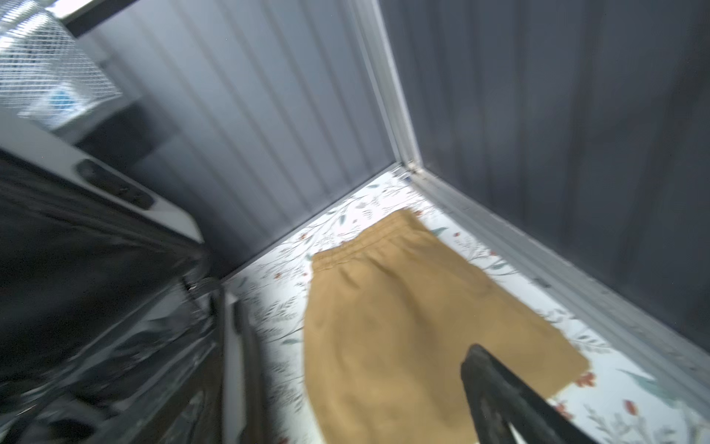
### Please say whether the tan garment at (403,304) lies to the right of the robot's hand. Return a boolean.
true

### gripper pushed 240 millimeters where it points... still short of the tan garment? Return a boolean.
false

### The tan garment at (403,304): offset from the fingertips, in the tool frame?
76 millimeters to the right, 138 millimeters down, 163 millimeters forward

